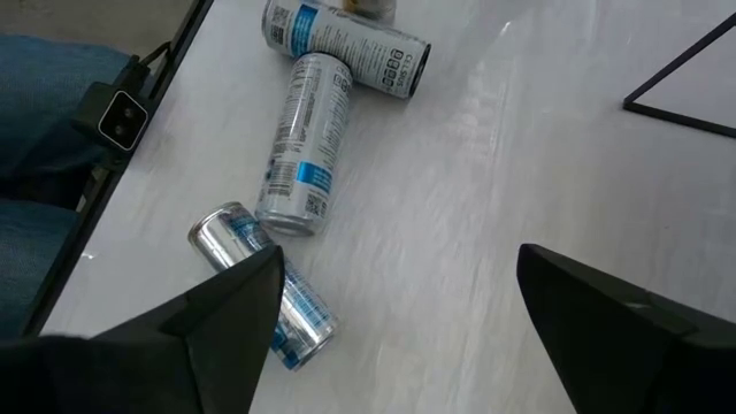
Hey, how wide's the drink can at pixel [292, 207]? -> About 2.2 in across.
how far between the blue label at pixel [313, 174] and the drink can at pixel [292, 207] -> About 1.3 in apart.
What does the drink can at pixel [292, 207] measure lengthwise? -> close to 6.5 in
